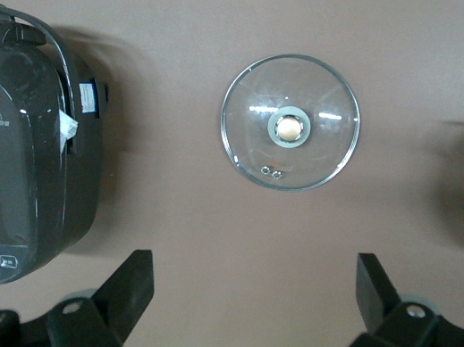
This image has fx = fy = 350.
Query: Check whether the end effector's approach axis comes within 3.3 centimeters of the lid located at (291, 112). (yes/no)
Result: No
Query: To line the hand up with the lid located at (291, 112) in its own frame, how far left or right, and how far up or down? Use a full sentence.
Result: The in-plane displacement from the gripper axis to the lid located at (291, 112) amounts to 32 millimeters to the right and 73 millimeters up.
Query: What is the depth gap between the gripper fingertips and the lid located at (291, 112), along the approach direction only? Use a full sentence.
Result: The forward offset of the lid located at (291, 112) from the gripper's fingertips along the gripper's axis is 412 millimeters.
